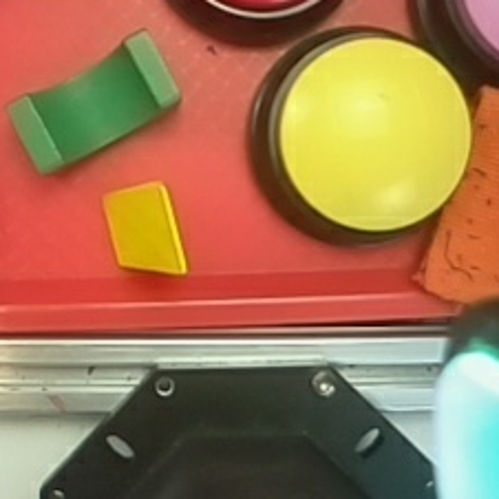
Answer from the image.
Does a band rising from the image's bottom edge touch the yellow block @ 146,228 before it touches the green block @ 91,104? Answer: yes
If the green block @ 91,104 slid sideways at a constant speed, which way, left or right, would get it out of the photo sooner? Answer: left
Which direction word would mislead someone about where the green block @ 91,104 is relative to the yellow button @ 374,135, left or right? Answer: right
Compared with panning left, does panning the camera right carry less or more chance of the yellow button @ 374,135 blocking the middle of the view? Answer: more
